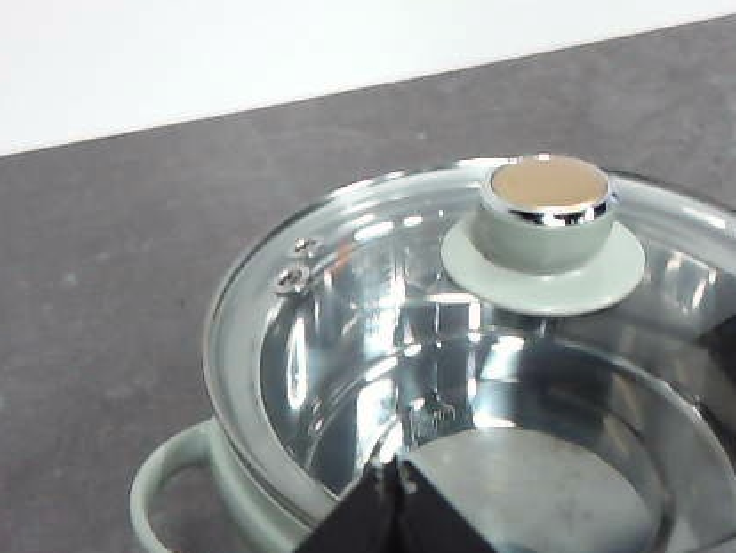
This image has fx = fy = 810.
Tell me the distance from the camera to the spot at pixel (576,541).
35.0 centimetres.
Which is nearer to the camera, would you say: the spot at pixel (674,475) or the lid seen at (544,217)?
The lid seen at (544,217).
